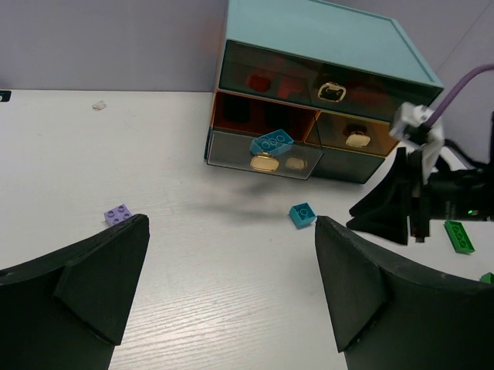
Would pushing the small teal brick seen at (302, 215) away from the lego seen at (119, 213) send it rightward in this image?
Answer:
Yes
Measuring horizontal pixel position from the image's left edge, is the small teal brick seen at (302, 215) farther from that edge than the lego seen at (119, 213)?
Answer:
Yes
